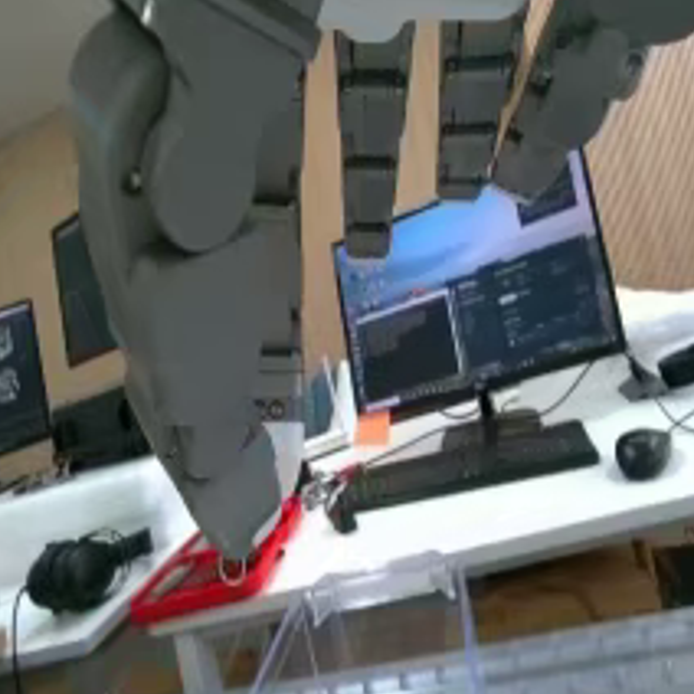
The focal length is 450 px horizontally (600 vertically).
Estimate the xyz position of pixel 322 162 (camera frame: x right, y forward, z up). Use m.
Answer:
(-0.150, 2.718, 0.846)

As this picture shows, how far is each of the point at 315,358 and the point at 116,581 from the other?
1.976 metres

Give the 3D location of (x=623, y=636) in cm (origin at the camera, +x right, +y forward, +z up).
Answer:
(16.4, 26.5, -13.0)

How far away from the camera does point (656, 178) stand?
86.97 inches

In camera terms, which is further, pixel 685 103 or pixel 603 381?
pixel 685 103

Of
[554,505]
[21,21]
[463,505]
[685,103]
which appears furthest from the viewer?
[21,21]

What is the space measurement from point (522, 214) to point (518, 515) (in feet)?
1.614

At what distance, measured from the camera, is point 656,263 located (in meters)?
2.214

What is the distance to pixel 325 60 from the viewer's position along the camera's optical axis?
105.82 inches

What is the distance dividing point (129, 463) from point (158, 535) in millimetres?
156

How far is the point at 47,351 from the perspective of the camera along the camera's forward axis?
279.2 cm

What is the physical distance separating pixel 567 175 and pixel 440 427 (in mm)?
506

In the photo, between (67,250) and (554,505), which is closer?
(554,505)

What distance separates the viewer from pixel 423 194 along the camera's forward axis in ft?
8.578

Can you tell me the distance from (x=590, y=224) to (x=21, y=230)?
10.522ft

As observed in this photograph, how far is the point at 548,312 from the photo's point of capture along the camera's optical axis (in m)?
0.872

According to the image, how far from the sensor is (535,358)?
0.876 m

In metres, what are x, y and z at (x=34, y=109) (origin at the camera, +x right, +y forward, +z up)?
(-1.943, 2.752, 1.112)

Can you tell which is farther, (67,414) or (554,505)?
(67,414)

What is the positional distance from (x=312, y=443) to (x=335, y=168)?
1.748 metres

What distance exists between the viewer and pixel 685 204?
219.5cm

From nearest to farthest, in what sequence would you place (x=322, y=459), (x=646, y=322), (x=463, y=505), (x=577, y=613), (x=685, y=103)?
1. (x=463, y=505)
2. (x=646, y=322)
3. (x=322, y=459)
4. (x=577, y=613)
5. (x=685, y=103)

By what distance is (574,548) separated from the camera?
0.551 m
